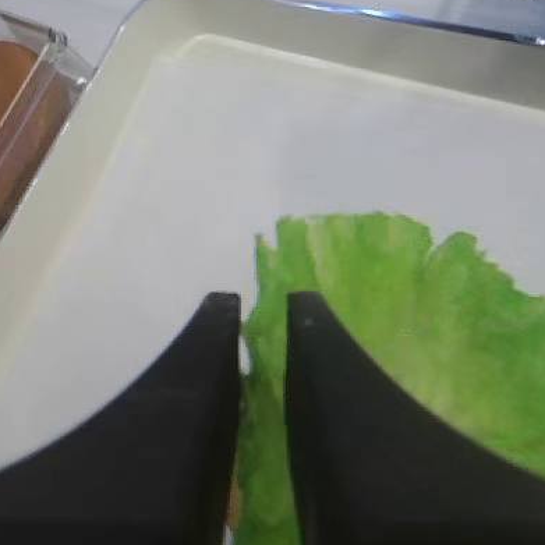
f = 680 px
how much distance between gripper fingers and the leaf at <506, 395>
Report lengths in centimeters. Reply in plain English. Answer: roughly 7.0 cm
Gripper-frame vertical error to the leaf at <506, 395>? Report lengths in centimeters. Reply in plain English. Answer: Move 3.1 cm down.
